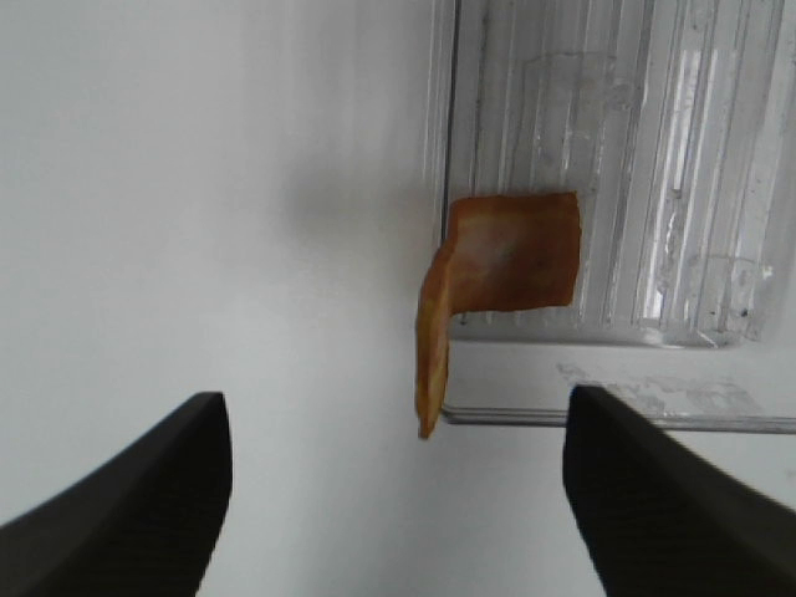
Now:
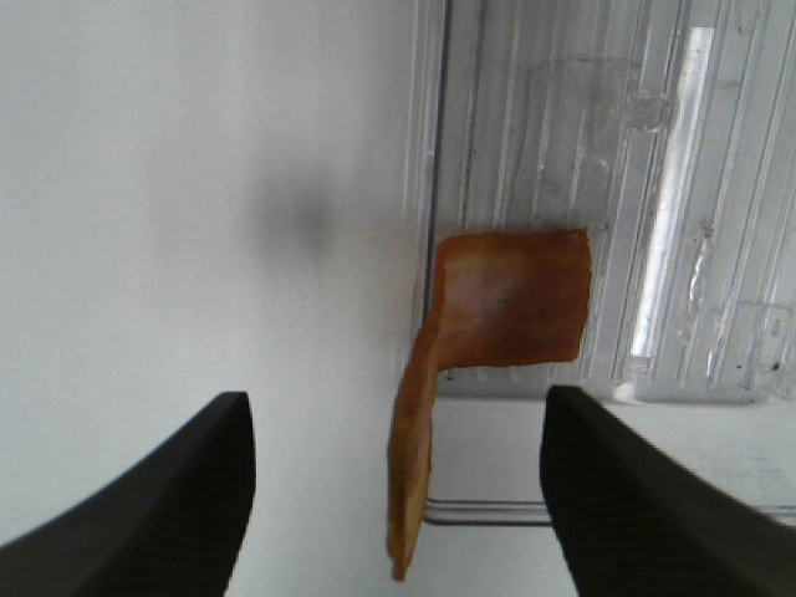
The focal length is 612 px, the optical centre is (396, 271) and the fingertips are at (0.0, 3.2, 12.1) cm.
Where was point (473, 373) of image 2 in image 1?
[483, 317]
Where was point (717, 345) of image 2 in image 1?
[691, 293]
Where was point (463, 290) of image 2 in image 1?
[473, 244]
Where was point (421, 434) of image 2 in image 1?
[440, 328]
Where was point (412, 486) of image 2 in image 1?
[434, 367]
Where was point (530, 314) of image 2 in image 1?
[530, 265]
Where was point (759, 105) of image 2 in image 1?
[715, 88]
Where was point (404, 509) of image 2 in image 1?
[428, 378]
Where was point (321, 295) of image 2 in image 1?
[354, 251]
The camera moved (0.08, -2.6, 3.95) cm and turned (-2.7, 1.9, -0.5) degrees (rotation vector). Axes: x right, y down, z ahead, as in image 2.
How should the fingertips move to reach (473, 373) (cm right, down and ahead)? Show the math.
In image 1: (483, 317)
Lens distortion: small
With the camera's turn undone = (483, 317) rotated by (2.7, -1.9, 0.5) degrees = (462, 289)
Shift in y = 289 − 373 = -84 px
Pixels from centre = 289 − 271 = 18 px
Depth = (focal length × move down − pixels from centre × move ahead) / shift = (612 × (-2.6) − 18 × 3.95) / (-84) = (-1591.2 − 71.1) / (-84) = -1662.3 / (-84) = 19.8 cm
Right of the camera = (x − centre x) × depth / focal length = (473 − 396) × 19.8 / 612 = 2.5 cm
Down from the camera = (y − centre y) × depth / focal length = (373 − 271) × 19.8 / 612 = 3.3 cm
Offset = (right, down, depth) − fingertips = (2.5, 3.3, 19.8) − (0.0, 3.2, 12.1) = (2.5, 0.1, 7.7) cm
Is that point where the fingertips would close? no
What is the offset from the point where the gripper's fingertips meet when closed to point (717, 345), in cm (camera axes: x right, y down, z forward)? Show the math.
In image 1: (691, 293)
Lens distortion: small
With the camera's turn undone = (691, 293) rotated by (2.7, -1.9, 0.5) degrees = (666, 266)
Shift in y = 266 − 345 = -79 px
Pixels from centre = 266 − 271 = -5 px
Depth = (focal length × move down − pixels from centre × move ahead) / shift = (612 × (-2.6) − (-5) × 3.95) / (-79) = (-1591.2 − (-19.75)) / (-79) = -1571.45 / (-79) = 19.9 cm
Right of the camera = (x − centre x) × depth / focal length = (717 − 396) × 19.9 / 612 = 10.4 cm
Down from the camera = (y − centre y) × depth / focal length = (345 − 271) × 19.9 / 612 = 2.4 cm
Offset = (right, down, depth) − fingertips = (10.4, 2.4, 19.9) − (0.0, 3.2, 12.1) = (10.4, -0.8, 7.8) cm
Is that point where the fingertips would close? no
